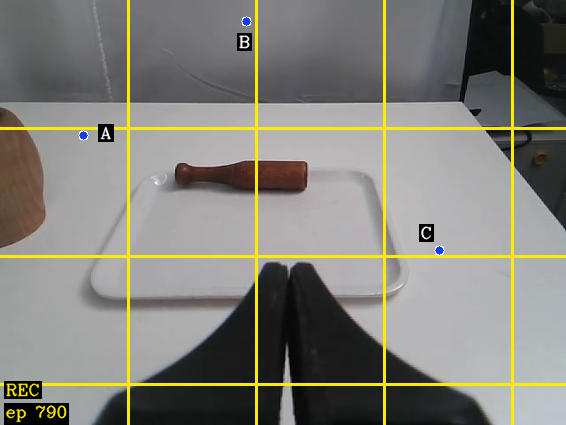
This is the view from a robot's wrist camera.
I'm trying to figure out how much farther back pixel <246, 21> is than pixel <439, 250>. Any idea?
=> 32.7 cm.
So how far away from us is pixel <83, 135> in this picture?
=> 61.5 cm.
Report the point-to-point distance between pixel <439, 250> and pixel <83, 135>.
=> 49.1 cm.
